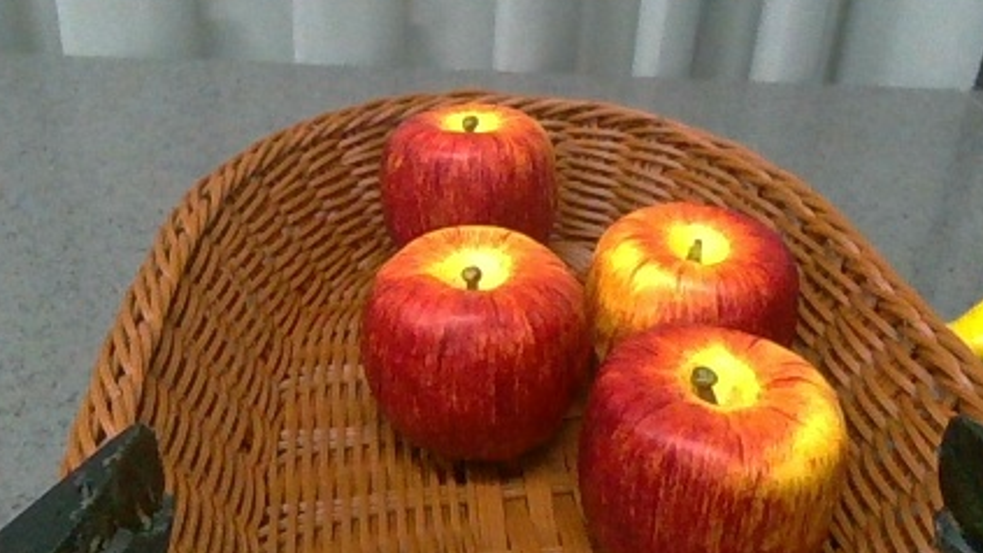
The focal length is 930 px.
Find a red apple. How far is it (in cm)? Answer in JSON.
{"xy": [463, 166], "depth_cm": 33.9}
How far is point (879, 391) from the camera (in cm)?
27.5
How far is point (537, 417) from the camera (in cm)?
27.1
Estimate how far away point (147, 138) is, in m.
0.538
